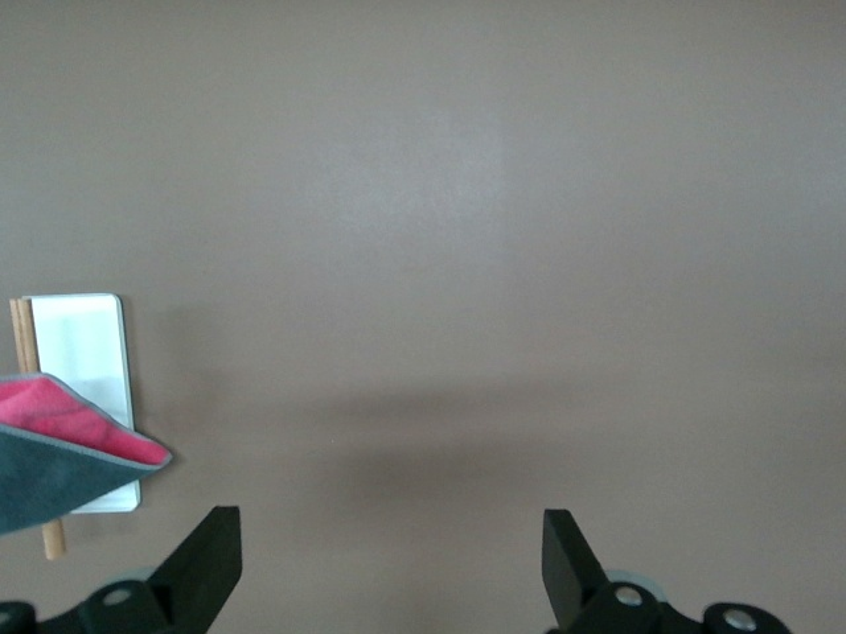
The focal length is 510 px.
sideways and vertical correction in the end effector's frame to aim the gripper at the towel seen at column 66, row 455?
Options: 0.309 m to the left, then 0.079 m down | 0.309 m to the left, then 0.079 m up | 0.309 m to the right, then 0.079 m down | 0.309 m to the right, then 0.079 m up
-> 0.309 m to the left, then 0.079 m down
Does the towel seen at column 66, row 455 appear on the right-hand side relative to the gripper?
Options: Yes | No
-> No
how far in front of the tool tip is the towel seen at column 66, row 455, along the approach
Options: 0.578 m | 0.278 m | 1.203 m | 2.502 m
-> 0.278 m
